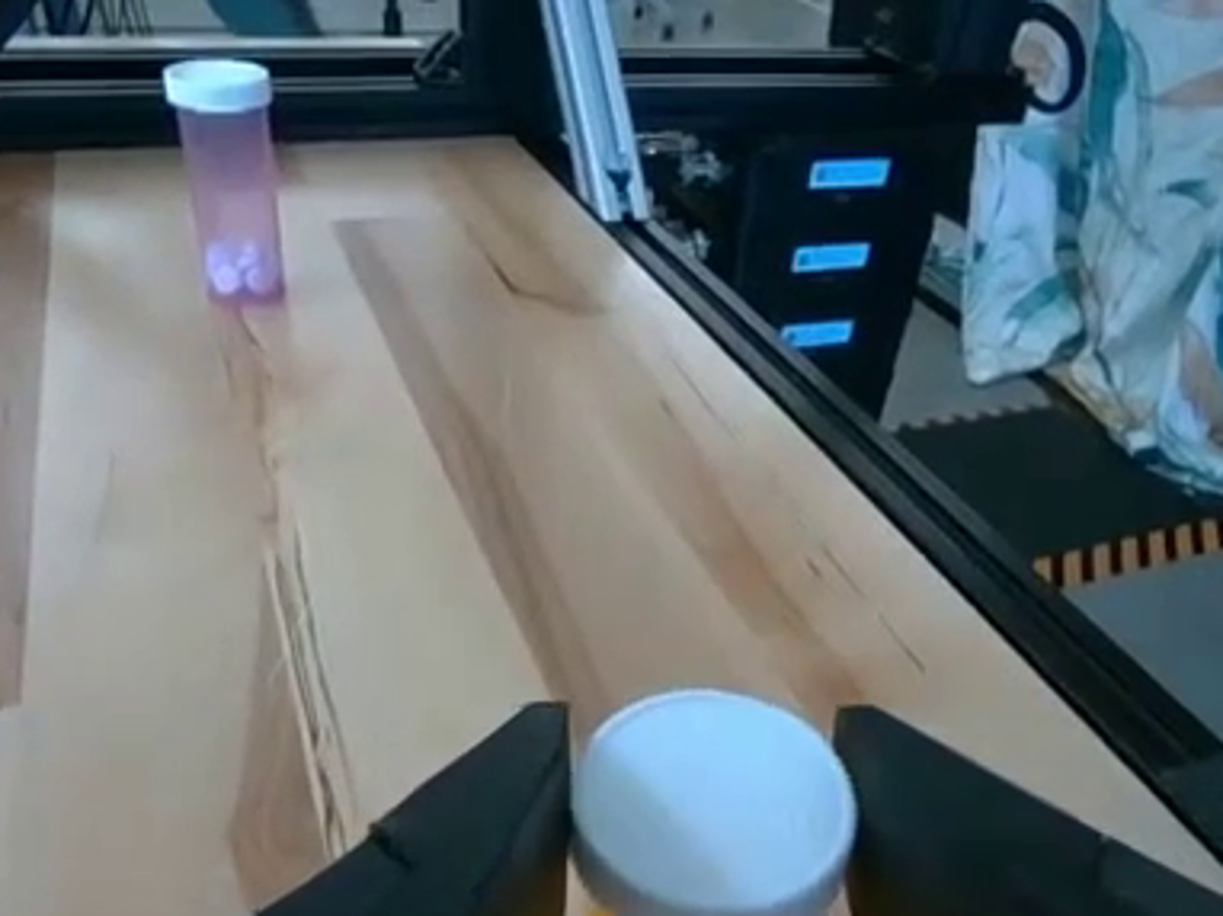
Is it correct to say that the pink bottle at [216, 88] sits farther from the camera than the orange medicine bottle at [715, 811]?
Options: no | yes
Answer: yes
Measuring in pixels up from the bottom edge of the photo, is the orange medicine bottle at [715, 811] at a lesser height than the pink bottle at [216, 88]?
Options: yes | no
Answer: yes
If the picture loses rows of pixels from its top, does the orange medicine bottle at [715, 811] outlast the pink bottle at [216, 88]?
Options: yes | no
Answer: yes
If the picture were rotated 270 degrees clockwise, would the orange medicine bottle at [715, 811] appear above or below the pink bottle at [216, 88]?
Options: below | above
Answer: above
To set a sponge in the opposite half of the image from the pink bottle at [216, 88], should the robot put it in the right or left half?
Options: left | right
Answer: right
